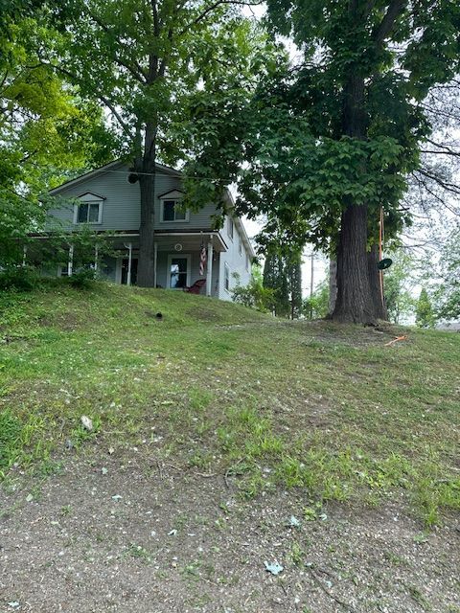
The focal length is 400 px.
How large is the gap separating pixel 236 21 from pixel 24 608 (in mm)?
17588

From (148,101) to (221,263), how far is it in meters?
7.00

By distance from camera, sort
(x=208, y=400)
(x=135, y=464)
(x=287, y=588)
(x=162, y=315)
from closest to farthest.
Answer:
(x=287, y=588)
(x=135, y=464)
(x=208, y=400)
(x=162, y=315)

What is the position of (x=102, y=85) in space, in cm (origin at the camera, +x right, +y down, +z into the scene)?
(-434, -749, 1344)

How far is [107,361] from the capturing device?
4707mm

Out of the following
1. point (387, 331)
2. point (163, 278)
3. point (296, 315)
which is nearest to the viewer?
point (387, 331)

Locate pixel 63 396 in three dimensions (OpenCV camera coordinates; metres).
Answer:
(-1.52, 0.82, 3.63)

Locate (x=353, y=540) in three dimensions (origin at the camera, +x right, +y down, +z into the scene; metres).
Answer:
(0.69, 1.32, 2.24)

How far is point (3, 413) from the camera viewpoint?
328cm

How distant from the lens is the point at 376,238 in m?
9.44

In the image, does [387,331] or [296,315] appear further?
[296,315]

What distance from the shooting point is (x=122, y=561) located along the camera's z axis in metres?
2.06

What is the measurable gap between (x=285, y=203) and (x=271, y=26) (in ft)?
15.6

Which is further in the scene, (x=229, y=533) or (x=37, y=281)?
(x=37, y=281)

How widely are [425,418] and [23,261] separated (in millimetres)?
7511

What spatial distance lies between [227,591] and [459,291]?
71.2 feet

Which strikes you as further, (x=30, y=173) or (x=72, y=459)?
(x=30, y=173)

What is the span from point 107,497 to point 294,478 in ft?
4.05

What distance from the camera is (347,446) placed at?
313 cm

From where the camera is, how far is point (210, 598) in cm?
187

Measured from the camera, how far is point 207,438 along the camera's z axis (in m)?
3.18

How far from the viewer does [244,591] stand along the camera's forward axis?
1914 mm

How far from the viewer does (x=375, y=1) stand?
7.46 meters
